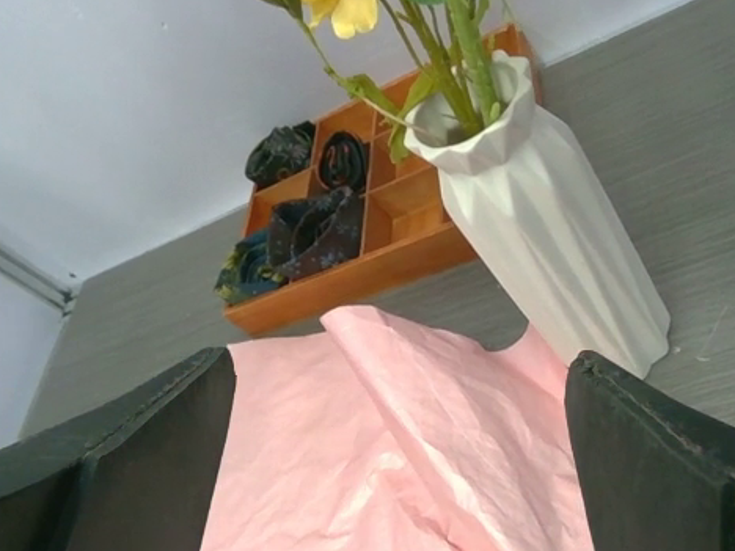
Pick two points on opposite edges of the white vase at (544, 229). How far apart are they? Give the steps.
Physical size ≈ 7.4 cm
Opposite edges: (486, 266), (604, 193)
Apparent size = √((604 − 486)² + (266 − 193)²) = 139 px
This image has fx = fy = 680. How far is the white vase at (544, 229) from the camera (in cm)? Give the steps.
Depth = focal length × physical size / apparent size = 680 × 7.4 / 139 = 36.2 cm
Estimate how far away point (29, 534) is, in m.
0.071
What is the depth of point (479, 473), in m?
0.406
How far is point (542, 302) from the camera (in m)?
0.396
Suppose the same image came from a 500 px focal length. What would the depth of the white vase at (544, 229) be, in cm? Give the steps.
Depth = focal length × physical size / apparent size = 500 × 7.4 / 139 = 26.6 cm
